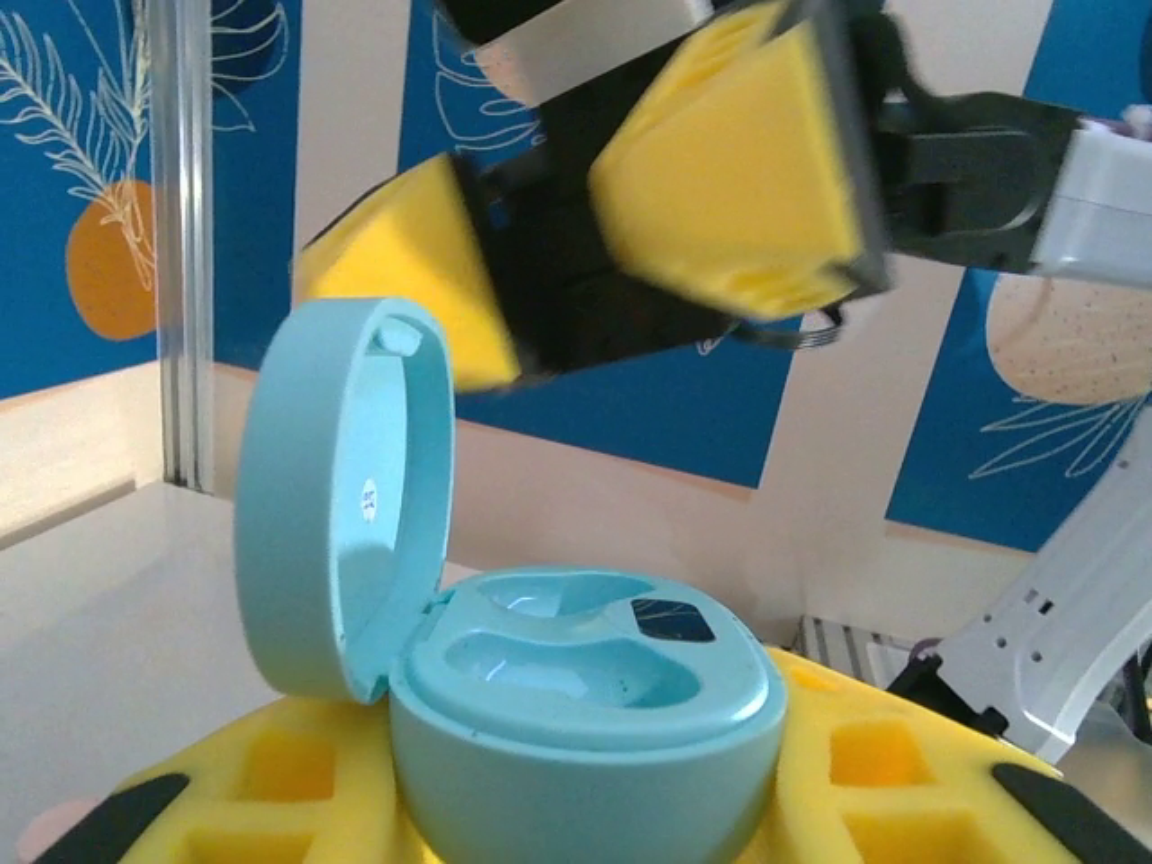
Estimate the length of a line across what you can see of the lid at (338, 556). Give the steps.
Real size ≈ 3.6 cm
Edges: (328, 698), (358, 299)
Size in the image = √((358 - 328)² + (698 - 299)²) = 400 px
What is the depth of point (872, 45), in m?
0.218
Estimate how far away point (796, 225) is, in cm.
10.1
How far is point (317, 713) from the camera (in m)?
0.070
